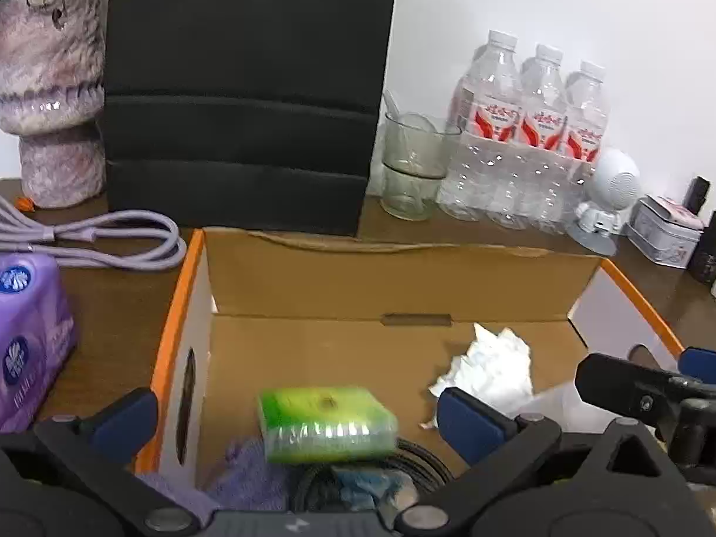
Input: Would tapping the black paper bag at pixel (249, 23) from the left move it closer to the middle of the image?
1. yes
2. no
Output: 1.
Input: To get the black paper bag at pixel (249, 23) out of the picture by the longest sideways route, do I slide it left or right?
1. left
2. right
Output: 2.
